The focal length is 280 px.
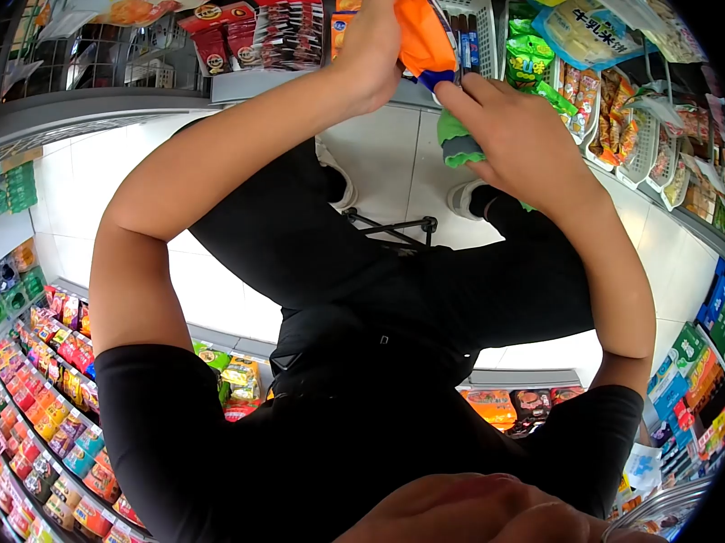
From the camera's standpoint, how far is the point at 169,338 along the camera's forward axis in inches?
6.43

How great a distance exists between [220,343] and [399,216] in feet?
2.64

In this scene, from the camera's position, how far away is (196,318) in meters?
1.05

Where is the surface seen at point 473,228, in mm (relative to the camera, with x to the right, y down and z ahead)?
(304, -118, 714)

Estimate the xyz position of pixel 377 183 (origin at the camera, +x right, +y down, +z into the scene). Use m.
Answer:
(0.041, -0.233, 0.717)

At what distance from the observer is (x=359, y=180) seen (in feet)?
2.36

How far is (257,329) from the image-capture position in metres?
1.09

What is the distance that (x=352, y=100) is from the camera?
0.19m

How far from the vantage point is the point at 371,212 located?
0.76 metres

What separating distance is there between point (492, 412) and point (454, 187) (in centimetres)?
73.8

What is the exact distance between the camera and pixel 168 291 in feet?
0.64

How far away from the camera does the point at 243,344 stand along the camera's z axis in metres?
0.98

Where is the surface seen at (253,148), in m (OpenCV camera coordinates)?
(-0.081, -0.095, 0.186)

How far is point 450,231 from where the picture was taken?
729 millimetres
